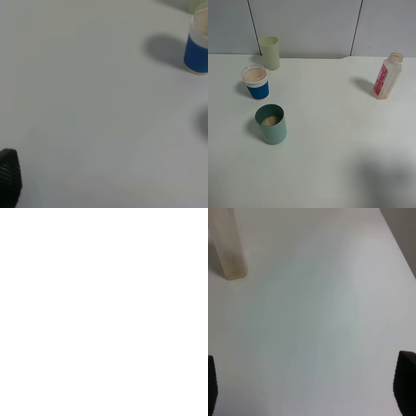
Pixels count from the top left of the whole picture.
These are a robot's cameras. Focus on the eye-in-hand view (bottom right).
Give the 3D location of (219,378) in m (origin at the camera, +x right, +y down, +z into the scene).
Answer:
(-0.112, 0.080, 0.317)

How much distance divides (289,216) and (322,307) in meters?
0.240

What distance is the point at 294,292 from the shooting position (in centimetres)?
41.3

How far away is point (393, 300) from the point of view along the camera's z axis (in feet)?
1.377

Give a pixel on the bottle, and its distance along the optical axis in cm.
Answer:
(225, 242), 36.6 cm

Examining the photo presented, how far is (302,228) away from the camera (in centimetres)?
51.7

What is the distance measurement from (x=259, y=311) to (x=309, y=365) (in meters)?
0.110

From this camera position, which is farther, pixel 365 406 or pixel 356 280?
pixel 356 280

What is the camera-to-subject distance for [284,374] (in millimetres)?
328

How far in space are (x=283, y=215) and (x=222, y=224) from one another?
8.68 inches

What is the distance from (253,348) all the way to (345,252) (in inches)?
9.90

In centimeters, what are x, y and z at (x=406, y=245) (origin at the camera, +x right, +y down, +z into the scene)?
(32.9, -22.9, 94.0)

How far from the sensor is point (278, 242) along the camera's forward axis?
0.484 m

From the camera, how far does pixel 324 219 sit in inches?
21.33

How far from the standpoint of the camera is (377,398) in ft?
1.052

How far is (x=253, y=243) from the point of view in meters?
0.475

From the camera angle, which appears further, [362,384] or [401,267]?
[401,267]
